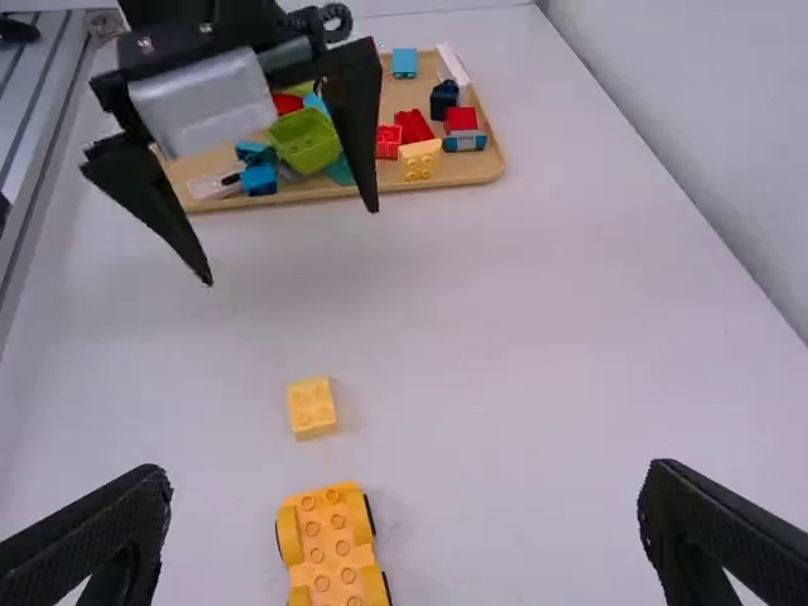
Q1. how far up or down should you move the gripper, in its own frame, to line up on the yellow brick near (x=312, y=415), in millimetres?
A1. Down: 151 mm.

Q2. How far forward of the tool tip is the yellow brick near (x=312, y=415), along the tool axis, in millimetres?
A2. 215 mm.

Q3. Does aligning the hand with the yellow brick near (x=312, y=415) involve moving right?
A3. No.

